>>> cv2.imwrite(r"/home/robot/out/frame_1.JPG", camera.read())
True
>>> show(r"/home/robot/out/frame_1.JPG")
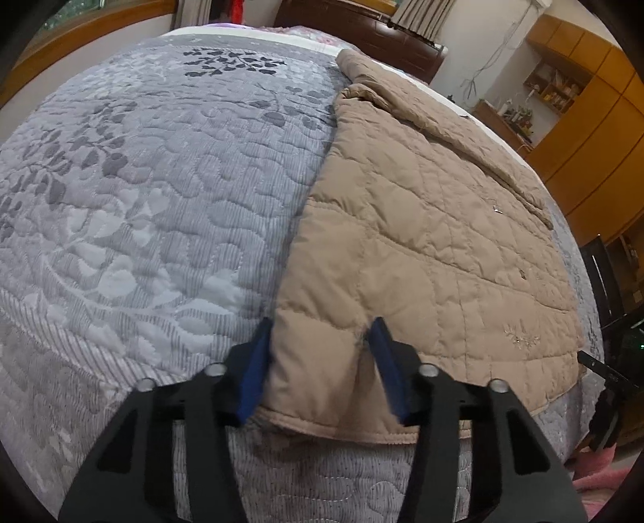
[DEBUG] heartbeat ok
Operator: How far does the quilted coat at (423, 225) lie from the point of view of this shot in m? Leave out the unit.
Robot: 0.167
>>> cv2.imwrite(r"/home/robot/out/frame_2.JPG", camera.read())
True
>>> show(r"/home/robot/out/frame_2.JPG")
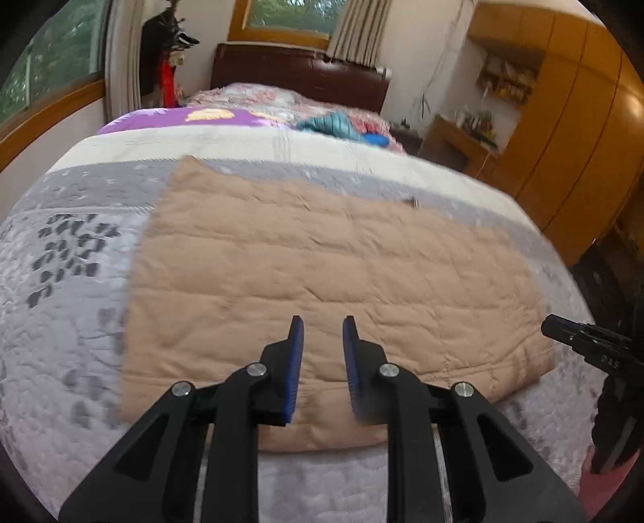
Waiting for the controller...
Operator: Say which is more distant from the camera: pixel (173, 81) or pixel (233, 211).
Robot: pixel (173, 81)
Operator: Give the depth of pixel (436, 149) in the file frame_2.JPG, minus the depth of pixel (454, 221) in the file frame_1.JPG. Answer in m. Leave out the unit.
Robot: 2.213
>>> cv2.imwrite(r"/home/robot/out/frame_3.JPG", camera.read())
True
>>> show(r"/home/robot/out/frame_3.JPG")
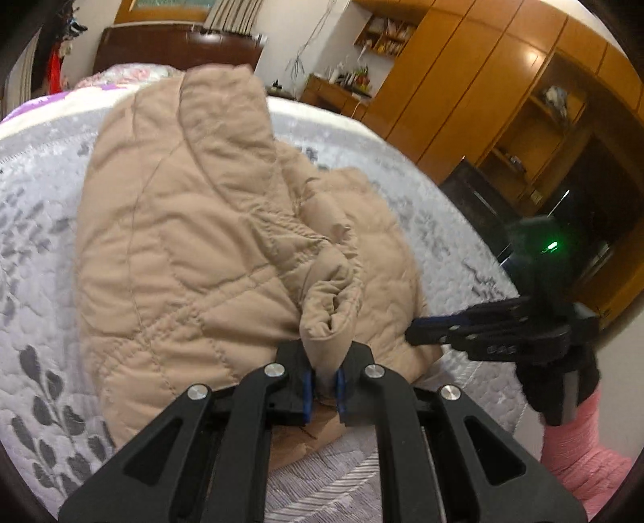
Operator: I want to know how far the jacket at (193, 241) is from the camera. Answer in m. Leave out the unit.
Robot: 0.128
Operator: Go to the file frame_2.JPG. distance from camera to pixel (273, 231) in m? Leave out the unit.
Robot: 0.246
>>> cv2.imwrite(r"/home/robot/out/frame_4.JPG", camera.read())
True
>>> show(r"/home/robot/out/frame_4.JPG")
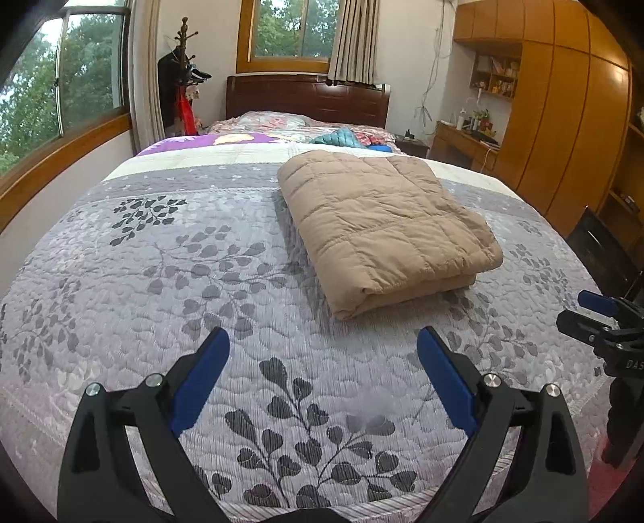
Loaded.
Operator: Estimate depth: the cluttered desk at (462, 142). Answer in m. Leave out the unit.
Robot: 2.119
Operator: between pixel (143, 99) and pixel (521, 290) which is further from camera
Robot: pixel (143, 99)
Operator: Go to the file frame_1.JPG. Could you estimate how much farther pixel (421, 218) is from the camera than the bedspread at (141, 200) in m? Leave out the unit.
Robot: 0.048
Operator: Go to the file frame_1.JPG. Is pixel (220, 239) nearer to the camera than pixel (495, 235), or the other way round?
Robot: pixel (220, 239)
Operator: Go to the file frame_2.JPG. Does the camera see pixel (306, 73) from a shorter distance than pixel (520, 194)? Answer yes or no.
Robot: no
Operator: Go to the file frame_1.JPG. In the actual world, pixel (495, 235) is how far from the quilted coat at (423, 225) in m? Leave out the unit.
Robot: 0.103
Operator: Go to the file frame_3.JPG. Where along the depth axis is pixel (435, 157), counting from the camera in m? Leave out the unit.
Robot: 1.494
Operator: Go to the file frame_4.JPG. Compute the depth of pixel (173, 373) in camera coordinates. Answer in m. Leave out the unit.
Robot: 0.077
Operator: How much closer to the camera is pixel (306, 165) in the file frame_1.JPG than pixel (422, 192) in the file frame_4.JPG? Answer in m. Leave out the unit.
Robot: 0.138
